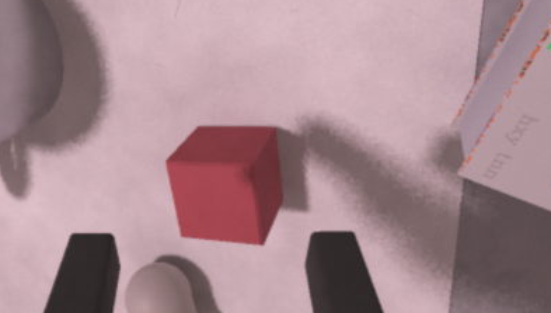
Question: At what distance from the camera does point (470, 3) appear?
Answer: Roughly 15.5 centimeters.

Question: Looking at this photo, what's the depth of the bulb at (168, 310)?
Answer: Roughly 21.4 centimeters.

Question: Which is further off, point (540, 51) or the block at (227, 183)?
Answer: The block at (227, 183).

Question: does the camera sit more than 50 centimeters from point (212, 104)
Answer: No.

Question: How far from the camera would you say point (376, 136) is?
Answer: Roughly 18.2 centimeters.

